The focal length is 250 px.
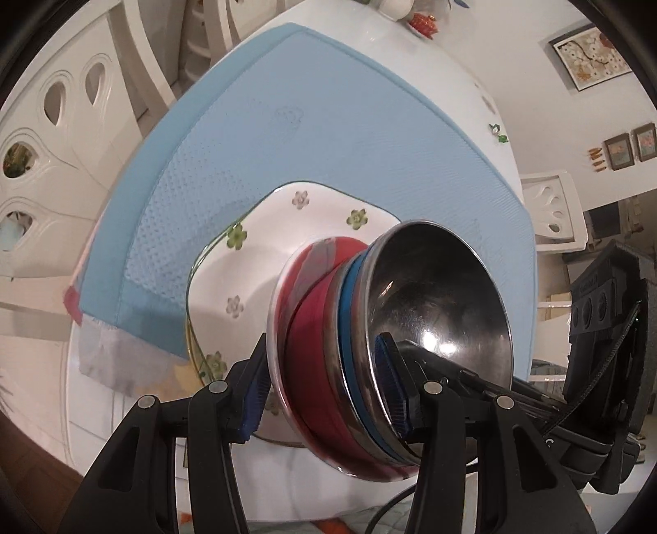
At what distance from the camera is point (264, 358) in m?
0.093

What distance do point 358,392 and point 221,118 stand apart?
0.811ft

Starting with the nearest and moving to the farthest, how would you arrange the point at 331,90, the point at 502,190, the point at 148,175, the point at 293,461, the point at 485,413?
the point at 485,413
the point at 148,175
the point at 293,461
the point at 331,90
the point at 502,190

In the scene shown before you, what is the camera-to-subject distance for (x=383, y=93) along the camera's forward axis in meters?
0.305

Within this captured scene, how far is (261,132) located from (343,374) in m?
0.225

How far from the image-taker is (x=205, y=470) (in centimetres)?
4.1

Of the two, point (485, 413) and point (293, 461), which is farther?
point (293, 461)

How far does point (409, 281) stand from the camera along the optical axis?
0.152 meters

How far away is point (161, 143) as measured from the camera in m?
0.165

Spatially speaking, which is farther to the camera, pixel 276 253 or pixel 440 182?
pixel 440 182

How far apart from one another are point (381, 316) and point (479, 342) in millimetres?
68

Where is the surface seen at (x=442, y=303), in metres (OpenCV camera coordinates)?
(0.076, 0.019, 0.152)

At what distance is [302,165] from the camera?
22.4 centimetres

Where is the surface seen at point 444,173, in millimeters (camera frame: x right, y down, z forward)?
(179, -152, 330)

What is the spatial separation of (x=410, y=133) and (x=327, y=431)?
14.53 inches

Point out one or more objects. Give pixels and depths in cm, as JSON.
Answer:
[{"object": "white flowered plate", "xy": [296, 230], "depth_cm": 17.5}, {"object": "blue mat", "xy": [329, 131], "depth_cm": 24.6}]

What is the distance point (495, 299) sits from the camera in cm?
13.4

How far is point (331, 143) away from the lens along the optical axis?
24.5 centimetres
